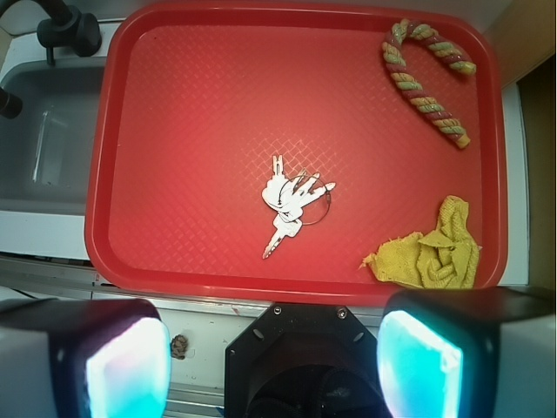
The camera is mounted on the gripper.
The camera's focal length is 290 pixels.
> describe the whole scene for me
A red tray sits next to a grey sink with a dark faucet, seen from above. On it are a bunch of keys near the middle, a striped rope-like cane at the top right and a crumpled yellow cloth at the bottom right. Parts of a dark gripper with glowing, bluish-white fingers show along the bottom edge.
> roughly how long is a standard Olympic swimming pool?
An Olympic swimming pool is 50 metres long.
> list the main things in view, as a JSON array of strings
["tray", "bunch of keys", "rope candy cane", "cloth", "sink", "faucet", "gripper"]
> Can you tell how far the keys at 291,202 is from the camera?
28.7 centimeters
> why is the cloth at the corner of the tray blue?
It's not blue, the cloth is yellow.
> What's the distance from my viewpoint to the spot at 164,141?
30.3 centimeters
